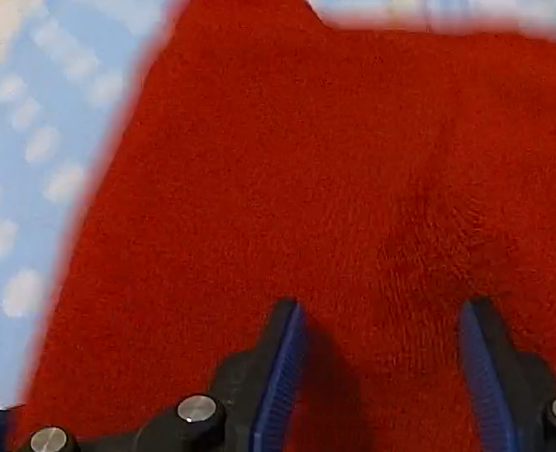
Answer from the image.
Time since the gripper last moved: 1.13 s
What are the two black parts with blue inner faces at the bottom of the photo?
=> The gripper's fingers
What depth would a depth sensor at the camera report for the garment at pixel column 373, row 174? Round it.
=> I'd estimate 16 cm.
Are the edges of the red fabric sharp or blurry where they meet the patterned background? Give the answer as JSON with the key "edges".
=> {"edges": "blurry"}
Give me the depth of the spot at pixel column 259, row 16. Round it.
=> The depth is 22 cm.
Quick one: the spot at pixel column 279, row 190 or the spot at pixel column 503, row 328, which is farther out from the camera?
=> The spot at pixel column 279, row 190.
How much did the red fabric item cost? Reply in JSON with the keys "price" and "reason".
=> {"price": null, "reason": "The photo can't show what it cost."}
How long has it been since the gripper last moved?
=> It has been 1.13 s since the gripper last moved.
